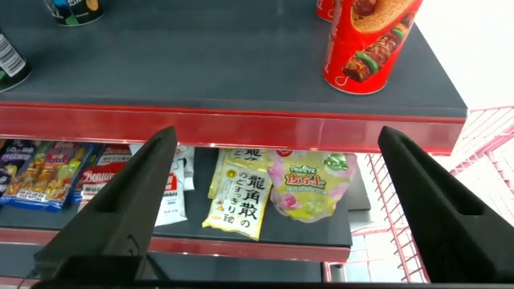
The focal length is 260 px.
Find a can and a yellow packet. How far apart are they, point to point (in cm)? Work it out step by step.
Can: at (372, 23), depth ≈ 20.2 cm
Yellow packet: at (238, 205), depth ≈ 60.8 cm
Offset across the image ≈ 26.8 cm
Depth offset = 60.8 − 20.2 = 40.6 cm
Distance = √(offset across the image² + depth offset²) = √(26.8² + 40.6²) = 48.6 cm
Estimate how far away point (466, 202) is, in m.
0.083
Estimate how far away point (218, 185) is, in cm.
64.2
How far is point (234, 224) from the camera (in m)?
0.588
